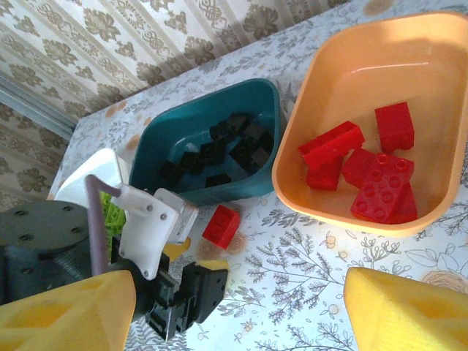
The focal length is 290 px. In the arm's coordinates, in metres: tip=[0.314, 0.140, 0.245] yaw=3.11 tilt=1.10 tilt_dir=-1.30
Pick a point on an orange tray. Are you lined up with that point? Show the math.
Orange tray: at (409, 50)
Where the gripper would land, going straight down: (365, 330)
Error right in the image ≈ 0.128 m
Error up in the image ≈ 0.285 m
Image right, in the arm's axes = (cos(yaw), sin(yaw)) = (cos(3.11), sin(3.11)) = (-1.000, 0.032)
Image up, in the arm's axes = (-sin(yaw), cos(yaw)) = (-0.032, -1.000)
Move = error right × image right + error up × image up = 0.128 × (-1.000, 0.032) + 0.285 × (-0.032, -1.000) = (-0.137, -0.281) m
Target = tip + move = (0.314, 0.140) + (-0.137, -0.281) = (0.177, -0.141) m
Distance to move = √((-0.137)² + (-0.281)²) = 0.313 m
Lined up (within 0.02 m)? 0.313 ≥ 0.02, so no
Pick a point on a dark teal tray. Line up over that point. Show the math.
Dark teal tray: at (192, 192)
Where the gripper would land, going straight down: (365, 330)
Error right in the image ≈ -0.153 m
Error up in the image ≈ 0.155 m
Image right, in the arm's axes = (cos(yaw), sin(yaw)) = (cos(3.11), sin(3.11)) = (-1.000, 0.032)
Image up, in the arm's axes = (-sin(yaw), cos(yaw)) = (-0.032, -1.000)
Move = error right × image right + error up × image up = -0.153 × (-1.000, 0.032) + 0.155 × (-0.032, -1.000) = (0.148, -0.160) m
Target = tip + move = (0.314, 0.140) + (0.148, -0.160) = (0.462, -0.020) m
Distance to move = √(0.148² + (-0.160)²) = 0.218 m
Already lined up (within 0.02 m)? 0.218 ≥ 0.02, so no
